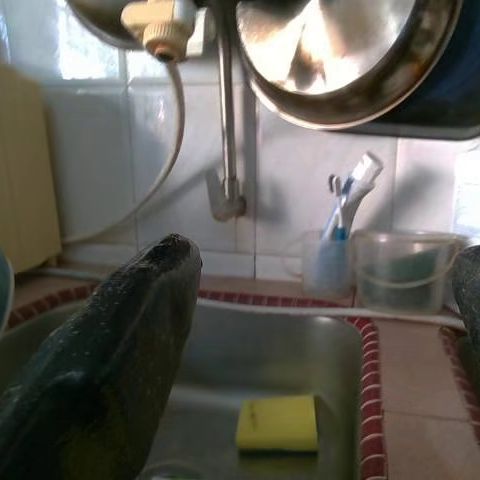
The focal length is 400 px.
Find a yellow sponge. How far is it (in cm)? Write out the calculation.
Position in the image: (275, 422)
Edges: (238, 423), (315, 423)
Apparent span = 315 - 238 = 77 px
Physical span ≈ 9.2 cm
Depth = focal length · physical span / apparent span = 400 · 9.2 / 77 = 47.8 cm
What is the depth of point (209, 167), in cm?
57.0
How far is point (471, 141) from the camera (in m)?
0.501
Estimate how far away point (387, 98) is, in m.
0.454
